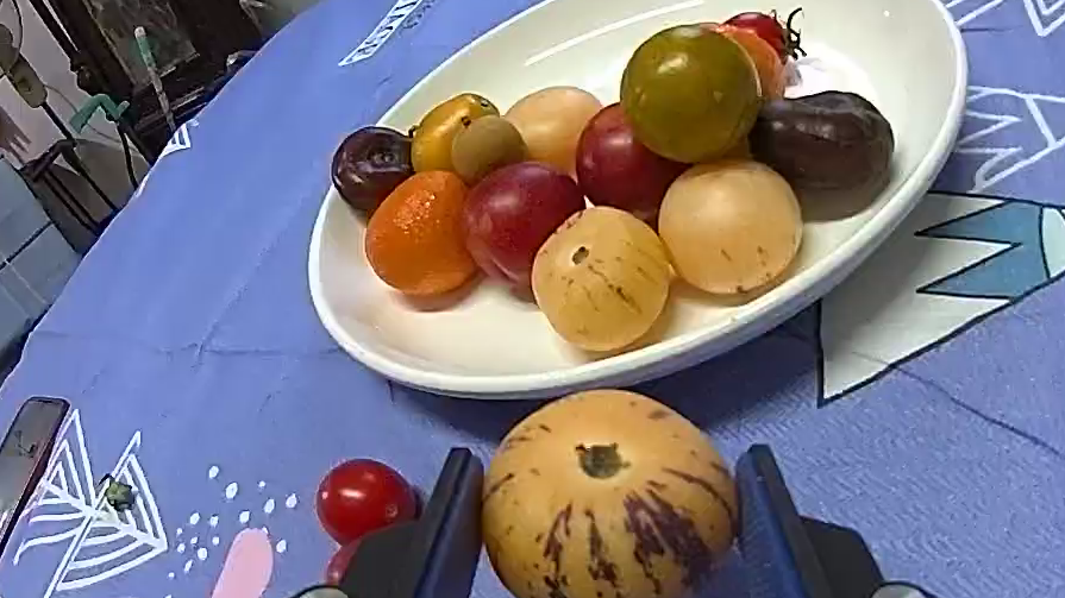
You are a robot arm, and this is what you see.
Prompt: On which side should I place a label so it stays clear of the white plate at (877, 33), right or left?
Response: left

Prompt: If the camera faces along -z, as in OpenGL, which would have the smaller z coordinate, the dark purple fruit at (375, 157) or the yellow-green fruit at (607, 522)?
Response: the dark purple fruit

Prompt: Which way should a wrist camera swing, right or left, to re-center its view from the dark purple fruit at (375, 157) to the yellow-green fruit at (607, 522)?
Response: right

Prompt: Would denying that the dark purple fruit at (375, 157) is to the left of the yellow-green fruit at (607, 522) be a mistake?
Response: yes

